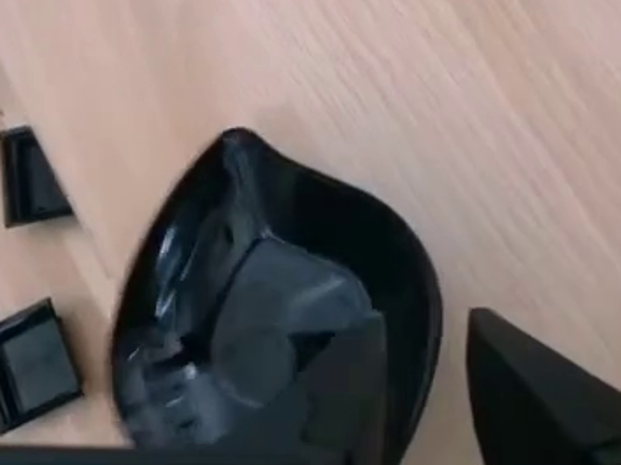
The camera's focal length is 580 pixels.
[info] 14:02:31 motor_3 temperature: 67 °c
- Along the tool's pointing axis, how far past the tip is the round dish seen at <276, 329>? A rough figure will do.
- 3 cm
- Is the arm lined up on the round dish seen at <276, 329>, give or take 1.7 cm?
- Nope
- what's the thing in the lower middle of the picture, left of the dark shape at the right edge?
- a shiny black teardrop-shaped dish
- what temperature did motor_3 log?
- 67 °c
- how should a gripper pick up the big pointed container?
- pinch it gently by the rim and keep it level so nothing inside spills out.
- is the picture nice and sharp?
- no, it's pretty blurry
